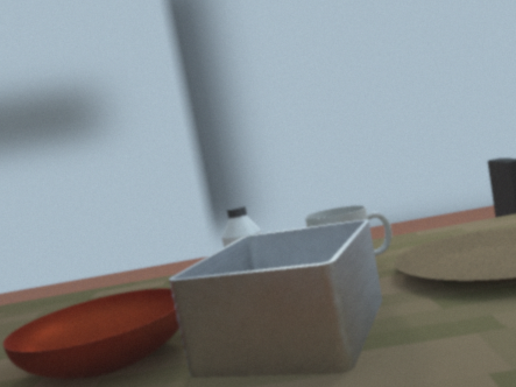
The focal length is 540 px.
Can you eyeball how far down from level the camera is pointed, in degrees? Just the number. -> 4
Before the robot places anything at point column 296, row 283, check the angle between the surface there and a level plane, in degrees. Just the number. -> 90
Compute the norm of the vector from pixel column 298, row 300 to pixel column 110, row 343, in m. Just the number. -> 0.203
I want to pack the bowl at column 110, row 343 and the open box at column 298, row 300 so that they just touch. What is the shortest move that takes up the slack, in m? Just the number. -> 0.031
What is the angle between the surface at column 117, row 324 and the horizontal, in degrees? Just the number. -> 35
